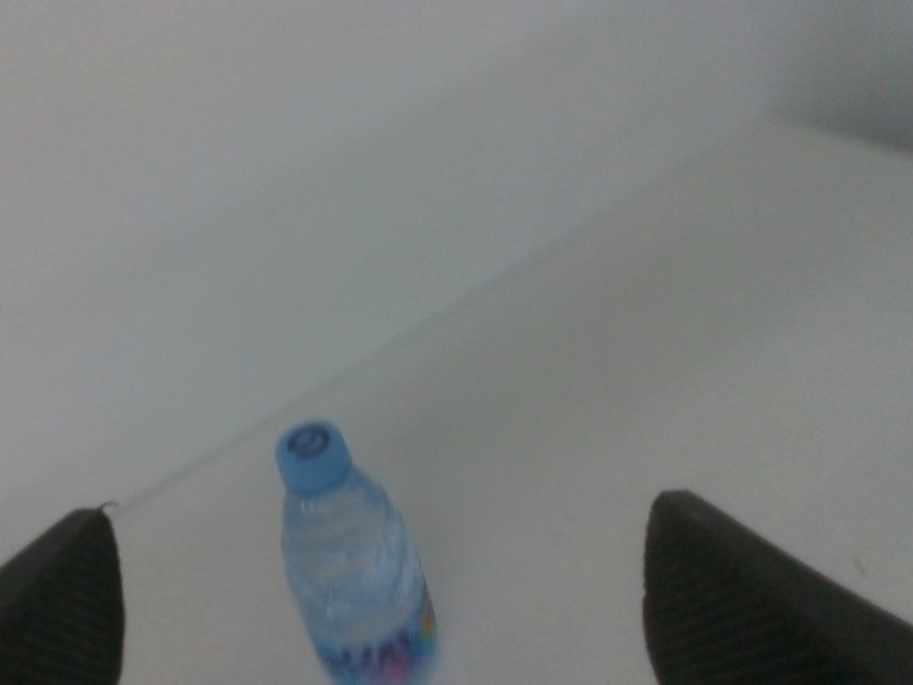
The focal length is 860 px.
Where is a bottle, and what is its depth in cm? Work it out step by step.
Location: (352, 569)
Edge pixels: (289, 577), (409, 537)
Size in pixels = sqrt((409 - 289)^2 + (577 - 537)^2) = 126 px
True size: about 5.8 cm
Distance = focal length * true size / size in pixels = 860 * 5.8 / 126 = 39.6 cm
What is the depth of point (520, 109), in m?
0.656
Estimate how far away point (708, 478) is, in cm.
50.0
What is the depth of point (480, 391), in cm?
60.5
